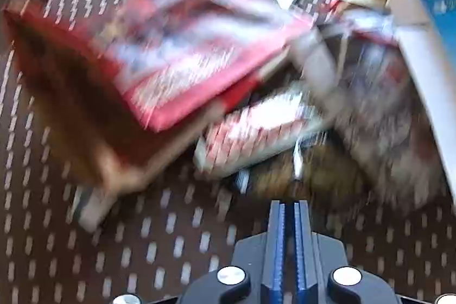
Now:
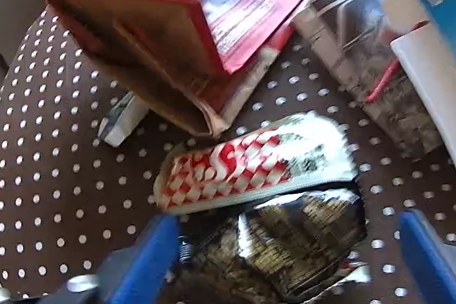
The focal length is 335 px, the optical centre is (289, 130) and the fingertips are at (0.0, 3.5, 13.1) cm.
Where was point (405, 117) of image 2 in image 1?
[398, 165]
